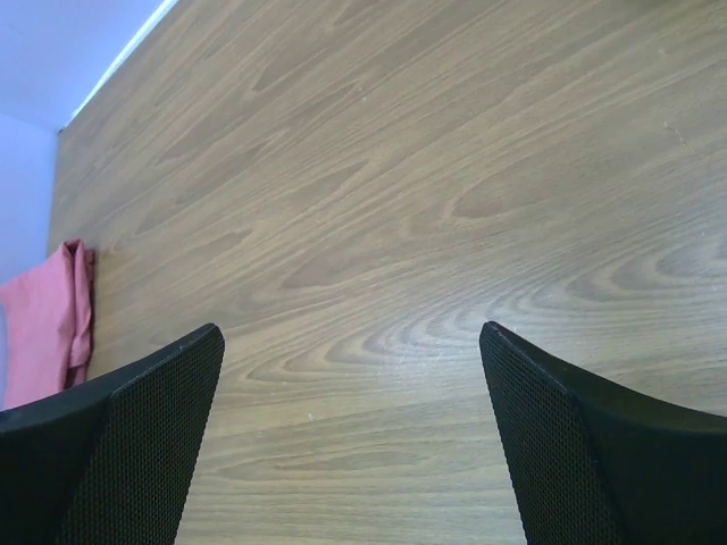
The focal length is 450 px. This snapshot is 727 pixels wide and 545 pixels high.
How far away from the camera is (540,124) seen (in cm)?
25.8

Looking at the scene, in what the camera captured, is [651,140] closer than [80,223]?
Yes

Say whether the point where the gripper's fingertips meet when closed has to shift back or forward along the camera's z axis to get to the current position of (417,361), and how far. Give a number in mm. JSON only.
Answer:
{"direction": "forward", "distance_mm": 131}

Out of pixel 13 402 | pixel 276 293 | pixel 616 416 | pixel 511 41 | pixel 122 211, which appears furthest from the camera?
pixel 13 402

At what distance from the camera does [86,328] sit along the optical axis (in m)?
0.573

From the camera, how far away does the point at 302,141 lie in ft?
1.265

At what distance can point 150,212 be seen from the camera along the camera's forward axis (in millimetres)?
539

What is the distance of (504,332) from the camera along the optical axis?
13.2cm

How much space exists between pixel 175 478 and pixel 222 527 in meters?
0.307

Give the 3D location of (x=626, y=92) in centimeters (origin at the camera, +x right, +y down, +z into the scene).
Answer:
(13.6, -9.6, 23.2)

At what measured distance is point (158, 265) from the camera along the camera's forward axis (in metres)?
0.505

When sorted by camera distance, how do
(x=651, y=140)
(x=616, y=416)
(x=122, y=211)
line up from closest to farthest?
(x=616, y=416) → (x=651, y=140) → (x=122, y=211)

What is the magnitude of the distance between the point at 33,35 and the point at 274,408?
0.701 metres

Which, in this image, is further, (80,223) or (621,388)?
(80,223)

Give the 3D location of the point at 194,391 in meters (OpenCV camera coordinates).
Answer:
(-0.048, 0.033, 0.125)

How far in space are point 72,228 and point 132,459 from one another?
739 mm

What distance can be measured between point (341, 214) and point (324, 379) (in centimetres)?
12.5

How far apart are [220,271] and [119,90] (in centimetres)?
44.0

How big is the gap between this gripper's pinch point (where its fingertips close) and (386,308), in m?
0.154

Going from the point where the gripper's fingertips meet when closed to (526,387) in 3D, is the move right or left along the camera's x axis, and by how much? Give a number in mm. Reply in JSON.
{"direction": "right", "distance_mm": 45}

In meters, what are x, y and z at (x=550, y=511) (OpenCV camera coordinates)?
(0.039, 0.051, 0.094)

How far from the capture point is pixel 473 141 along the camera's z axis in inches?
11.14

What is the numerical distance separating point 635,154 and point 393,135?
0.159m

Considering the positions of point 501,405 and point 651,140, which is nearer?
point 501,405

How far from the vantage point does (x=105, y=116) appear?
69.1cm

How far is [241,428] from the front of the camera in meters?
0.372

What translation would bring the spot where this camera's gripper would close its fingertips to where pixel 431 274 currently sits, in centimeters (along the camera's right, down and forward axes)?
(4.7, -2.0, 13.6)
